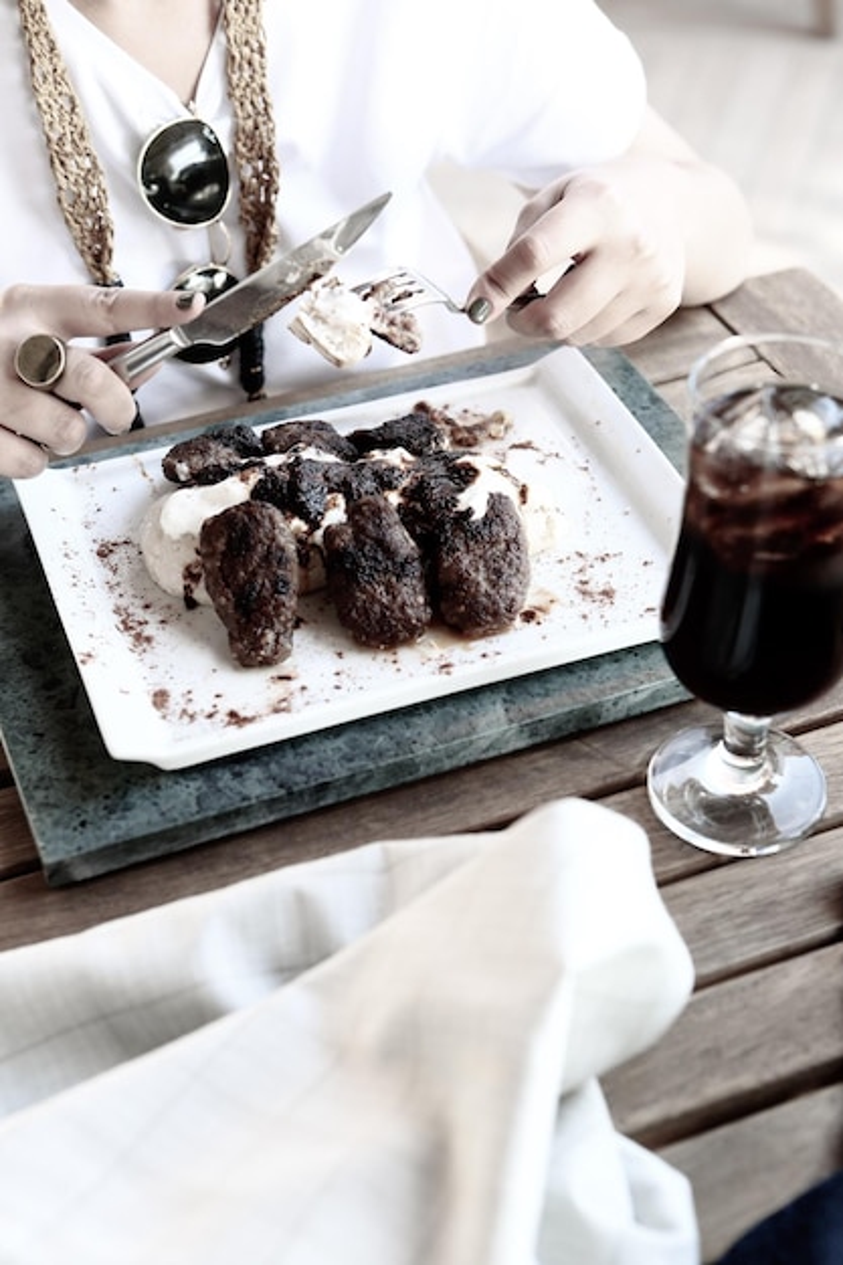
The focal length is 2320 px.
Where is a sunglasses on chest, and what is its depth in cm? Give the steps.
Pixel: (189, 201)
Edge pixels: (176, 120), (215, 358)
Size in pixels = sqrt((215 - 176)**2 + (358 - 120)**2) = 241 px
Real size ~ 13.4 cm
Depth = focal length * real size / size in pixels = 2320 * 13.4 / 241 = 129.0 cm
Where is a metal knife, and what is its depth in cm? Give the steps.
Pixel: (253, 296)
Edge pixels: (120, 376), (391, 197)
Size in pixels = sqrt((391 - 120)**2 + (376 - 197)**2) = 325 px
Real size ~ 16.4 cm
Depth = focal length * real size / size in pixels = 2320 * 16.4 / 325 = 117.1 cm
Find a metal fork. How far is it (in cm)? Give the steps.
Pixel: (423, 294)
Edge pixels: (352, 287), (540, 298)
Size in pixels = sqrt((540 - 352)**2 + (298 - 287)**2) = 188 px
Real size ~ 9.9 cm
Depth = focal length * real size / size in pixels = 2320 * 9.9 / 188 = 122.2 cm
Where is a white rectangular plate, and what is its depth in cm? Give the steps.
Pixel: (326, 669)
Edge pixels: (77, 651), (678, 500)
Size in pixels = sqrt((678 - 77)**2 + (651 - 500)**2) = 620 px
Real size ~ 30.0 cm
Depth = focal length * real size / size in pixels = 2320 * 30.0 / 620 = 112.3 cm
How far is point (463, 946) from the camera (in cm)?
89.5
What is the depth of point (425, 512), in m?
1.11
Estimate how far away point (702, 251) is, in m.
1.31
